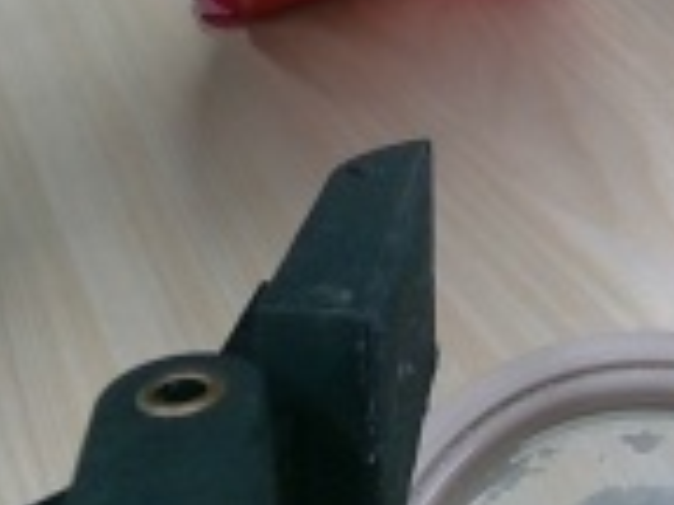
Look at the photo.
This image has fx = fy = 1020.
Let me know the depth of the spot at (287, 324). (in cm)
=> 7 cm
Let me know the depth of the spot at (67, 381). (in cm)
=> 28 cm
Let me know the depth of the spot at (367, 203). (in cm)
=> 9 cm
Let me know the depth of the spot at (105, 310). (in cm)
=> 29 cm
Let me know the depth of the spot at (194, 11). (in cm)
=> 38 cm
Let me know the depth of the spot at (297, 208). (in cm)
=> 30 cm
